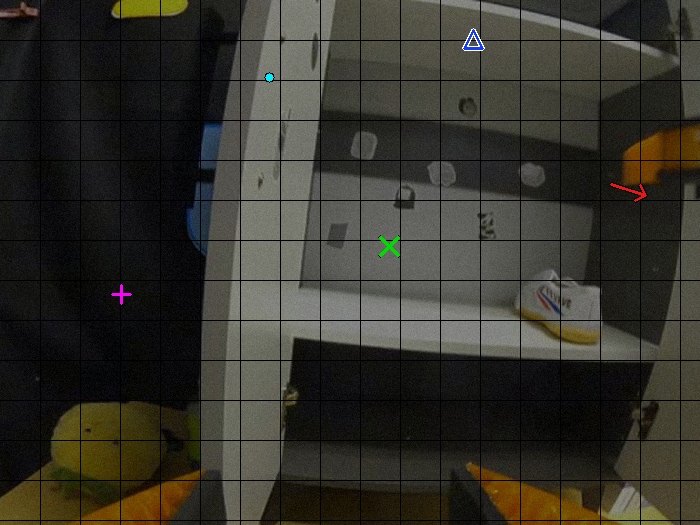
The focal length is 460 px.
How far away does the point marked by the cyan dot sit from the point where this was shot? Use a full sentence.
The point marked by the cyan dot appears at a camera distance of 234 millimetres.
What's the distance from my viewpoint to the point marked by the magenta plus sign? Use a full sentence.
The depth of the point marked by the magenta plus sign is 823 millimetres.
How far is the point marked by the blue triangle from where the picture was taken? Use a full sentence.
The z-distance from the camera to the point marked by the blue triangle is 554 millimetres.
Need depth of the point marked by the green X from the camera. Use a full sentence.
From the viewpoint of this photo, the point marked by the green X is 738 millimetres away.
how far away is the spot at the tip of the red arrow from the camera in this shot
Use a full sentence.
The estimated depth of the spot at the tip of the red arrow from the camera is 559 millimetres.
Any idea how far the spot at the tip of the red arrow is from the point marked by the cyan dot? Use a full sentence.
The estimated distance from the point marked by the cyan dot to the spot at the tip of the red arrow is 579 millimetres.
